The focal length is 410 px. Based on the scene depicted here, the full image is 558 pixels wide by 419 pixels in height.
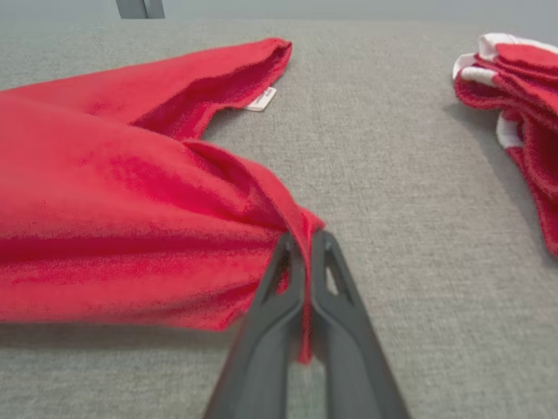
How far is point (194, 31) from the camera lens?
298mm

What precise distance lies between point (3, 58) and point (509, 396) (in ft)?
1.064

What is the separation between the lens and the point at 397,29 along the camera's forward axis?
31.6 cm

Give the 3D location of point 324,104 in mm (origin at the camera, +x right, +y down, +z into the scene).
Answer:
(26, -58, 223)

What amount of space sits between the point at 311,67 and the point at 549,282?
0.181m

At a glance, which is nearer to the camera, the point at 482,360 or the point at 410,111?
the point at 482,360

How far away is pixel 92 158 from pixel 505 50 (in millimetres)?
190

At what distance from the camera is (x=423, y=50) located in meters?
0.284

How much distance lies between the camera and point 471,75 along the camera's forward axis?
7.88 inches

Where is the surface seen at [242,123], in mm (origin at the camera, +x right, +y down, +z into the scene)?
(-18, -44, 209)

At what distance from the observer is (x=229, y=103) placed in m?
0.210

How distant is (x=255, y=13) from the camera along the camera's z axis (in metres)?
0.596

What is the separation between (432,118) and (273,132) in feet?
0.291

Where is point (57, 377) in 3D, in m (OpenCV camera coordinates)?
(-0.065, 0.050, 0.122)

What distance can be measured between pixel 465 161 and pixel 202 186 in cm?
13.2

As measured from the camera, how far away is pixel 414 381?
0.395 feet

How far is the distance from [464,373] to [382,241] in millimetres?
56

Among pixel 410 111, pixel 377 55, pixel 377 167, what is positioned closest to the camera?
pixel 377 167

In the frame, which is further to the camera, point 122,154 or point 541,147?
point 541,147

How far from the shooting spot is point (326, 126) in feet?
0.683

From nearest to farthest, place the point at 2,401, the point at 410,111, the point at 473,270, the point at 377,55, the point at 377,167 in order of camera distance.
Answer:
1. the point at 2,401
2. the point at 473,270
3. the point at 377,167
4. the point at 410,111
5. the point at 377,55

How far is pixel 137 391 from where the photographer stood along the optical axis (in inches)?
4.70

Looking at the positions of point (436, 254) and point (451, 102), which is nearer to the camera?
point (436, 254)
